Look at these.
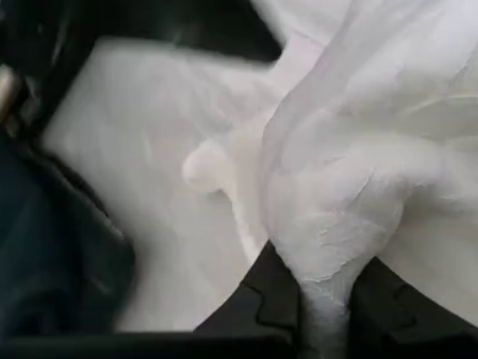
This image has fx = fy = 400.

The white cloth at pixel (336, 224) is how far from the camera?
3.1 inches
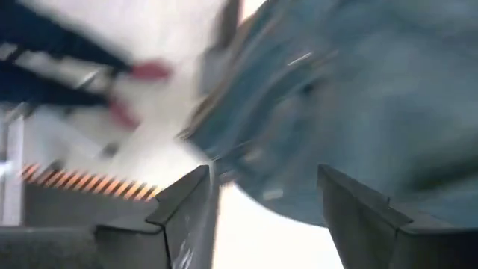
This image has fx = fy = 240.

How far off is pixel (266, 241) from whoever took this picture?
10.8 inches
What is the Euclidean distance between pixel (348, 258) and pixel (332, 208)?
0.7 inches
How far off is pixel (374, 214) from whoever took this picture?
2.7 inches
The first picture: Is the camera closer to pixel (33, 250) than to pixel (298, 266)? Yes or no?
No
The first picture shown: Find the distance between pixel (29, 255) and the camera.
10.3 inches
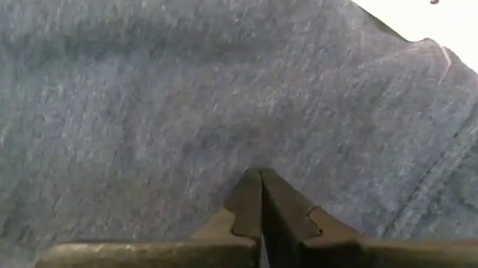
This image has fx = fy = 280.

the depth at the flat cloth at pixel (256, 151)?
4.2 inches
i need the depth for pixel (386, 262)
1.4 inches
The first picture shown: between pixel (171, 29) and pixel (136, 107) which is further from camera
Pixel (136, 107)
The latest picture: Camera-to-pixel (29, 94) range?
4.1 inches
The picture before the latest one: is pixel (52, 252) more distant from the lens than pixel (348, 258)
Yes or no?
No
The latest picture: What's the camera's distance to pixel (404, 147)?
4.3 inches
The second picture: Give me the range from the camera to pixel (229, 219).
11.2 inches
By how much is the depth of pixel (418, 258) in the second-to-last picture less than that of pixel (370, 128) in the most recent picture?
2.2 inches
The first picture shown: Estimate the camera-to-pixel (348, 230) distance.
3.1 inches
